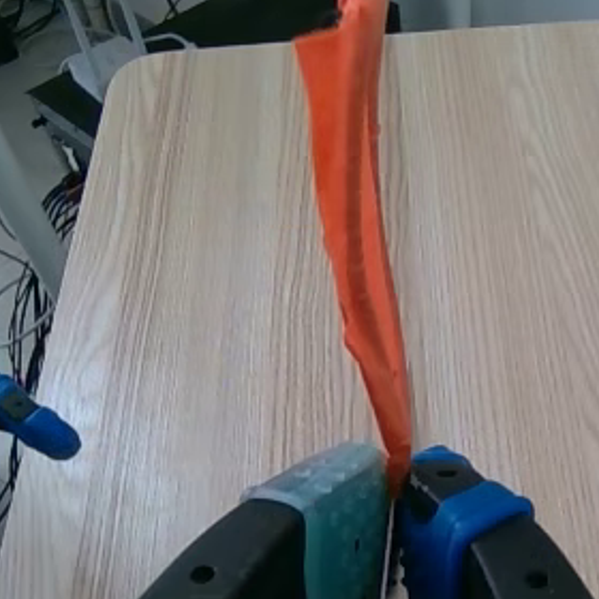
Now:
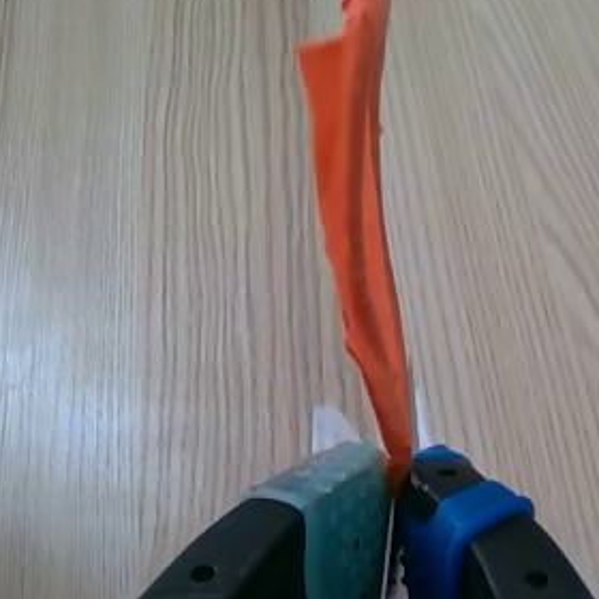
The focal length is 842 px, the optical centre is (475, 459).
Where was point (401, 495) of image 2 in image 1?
on the gripper
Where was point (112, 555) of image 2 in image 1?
out of view
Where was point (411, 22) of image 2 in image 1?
[491, 233]
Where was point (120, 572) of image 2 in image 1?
out of view
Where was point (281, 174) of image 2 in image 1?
hidden
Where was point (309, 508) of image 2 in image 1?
on the gripper
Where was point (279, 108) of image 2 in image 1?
hidden
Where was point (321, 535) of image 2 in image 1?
on the gripper
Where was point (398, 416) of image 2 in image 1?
on the gripper
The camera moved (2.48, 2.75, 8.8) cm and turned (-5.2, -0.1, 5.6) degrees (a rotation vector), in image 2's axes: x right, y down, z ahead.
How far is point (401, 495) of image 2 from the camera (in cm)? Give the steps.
Match in image 1: it moves with the camera, so can't triangulate
Depth by eye ≈ 12.3 cm
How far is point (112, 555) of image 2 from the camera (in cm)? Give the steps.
Match in image 1: out of view, so can't triangulate
Depth by eye ≈ 27.2 cm
